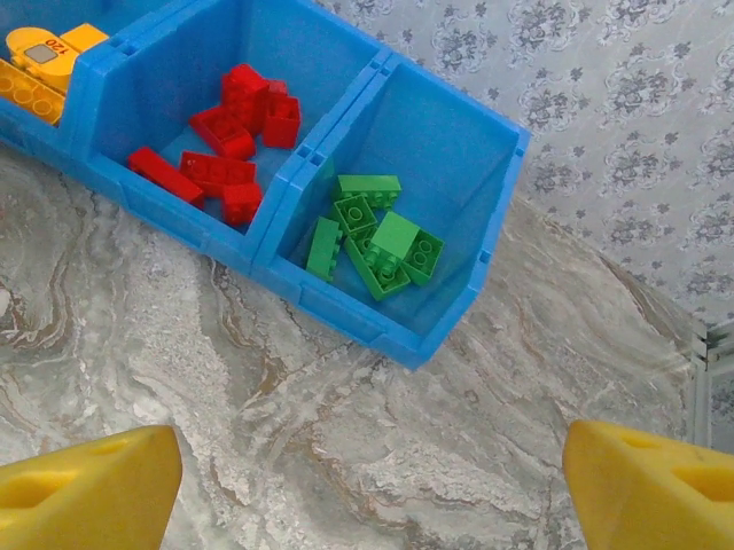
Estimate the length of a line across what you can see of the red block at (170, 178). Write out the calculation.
Physical size ≈ 6.8 cm
Endpoints: (132, 153), (203, 200)
Size in pixels = √((203 - 132)² + (200 - 153)²) = 85 px
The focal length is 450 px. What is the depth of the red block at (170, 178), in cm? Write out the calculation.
Depth = focal length × physical size / size in pixels = 450 × 6.8 / 85 = 36.0 cm
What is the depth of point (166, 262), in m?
0.366
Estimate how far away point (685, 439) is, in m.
0.455
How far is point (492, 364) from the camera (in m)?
0.422
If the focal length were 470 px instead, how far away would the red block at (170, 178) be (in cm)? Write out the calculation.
Depth = focal length × physical size / size in pixels = 470 × 6.8 / 85 = 37.6 cm
